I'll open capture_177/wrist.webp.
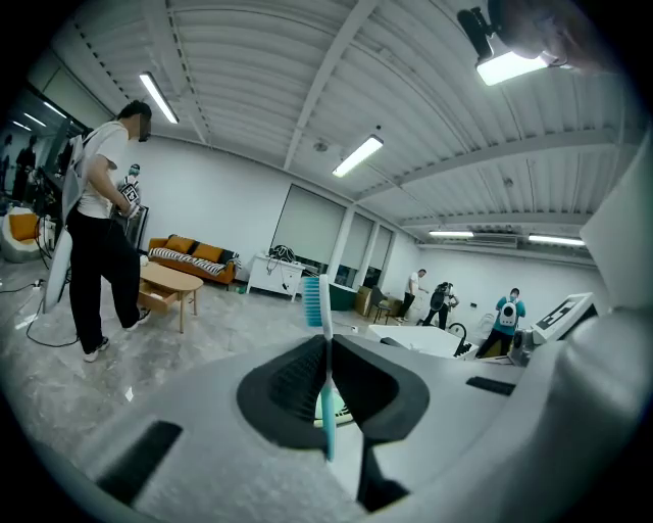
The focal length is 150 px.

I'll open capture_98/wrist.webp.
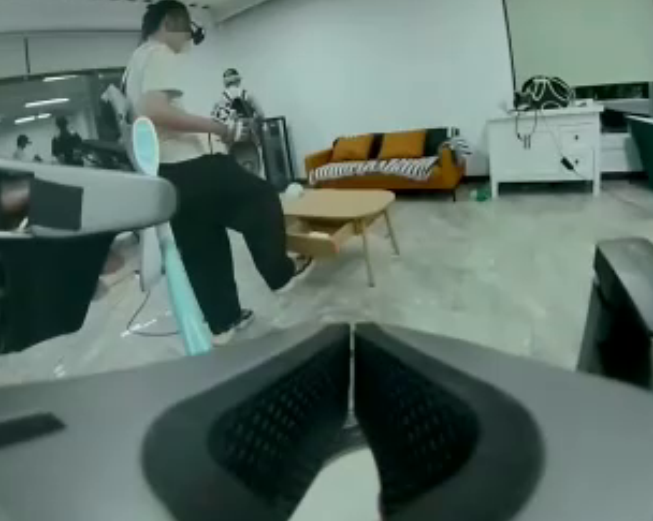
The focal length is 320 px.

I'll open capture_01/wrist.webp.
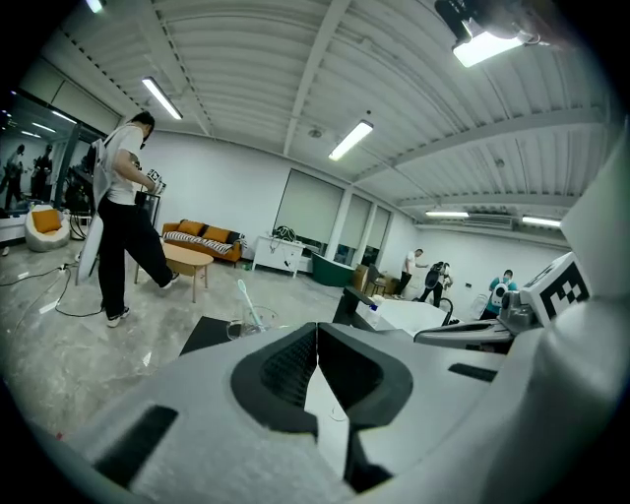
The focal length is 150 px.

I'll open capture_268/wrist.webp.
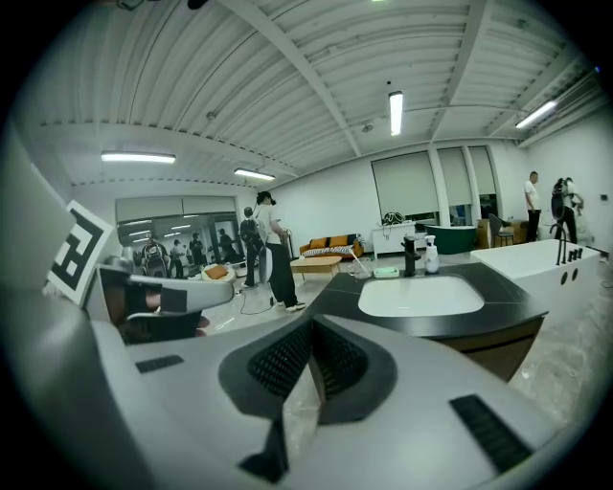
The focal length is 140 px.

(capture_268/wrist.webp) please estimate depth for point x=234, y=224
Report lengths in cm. 473
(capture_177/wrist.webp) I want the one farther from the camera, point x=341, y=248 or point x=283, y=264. point x=341, y=248
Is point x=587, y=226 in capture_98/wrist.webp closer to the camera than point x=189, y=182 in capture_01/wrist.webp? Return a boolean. true
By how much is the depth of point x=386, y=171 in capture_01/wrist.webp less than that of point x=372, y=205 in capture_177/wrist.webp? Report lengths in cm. 133
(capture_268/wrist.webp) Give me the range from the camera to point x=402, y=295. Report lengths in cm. 48
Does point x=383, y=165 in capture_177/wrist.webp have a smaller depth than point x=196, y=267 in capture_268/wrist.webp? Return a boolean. true
